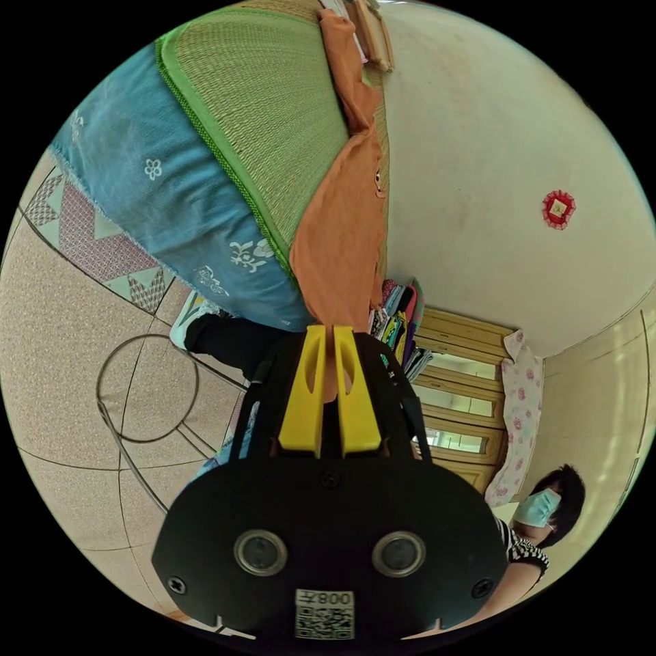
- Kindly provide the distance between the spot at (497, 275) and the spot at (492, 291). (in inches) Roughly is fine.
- 9 in.
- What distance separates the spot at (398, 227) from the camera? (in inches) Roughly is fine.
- 50 in.
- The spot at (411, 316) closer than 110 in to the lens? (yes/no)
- Yes.
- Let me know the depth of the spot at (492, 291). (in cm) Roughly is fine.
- 142 cm.
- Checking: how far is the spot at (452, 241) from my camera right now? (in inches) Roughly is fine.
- 47 in.
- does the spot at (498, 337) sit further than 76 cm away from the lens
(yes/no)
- Yes.
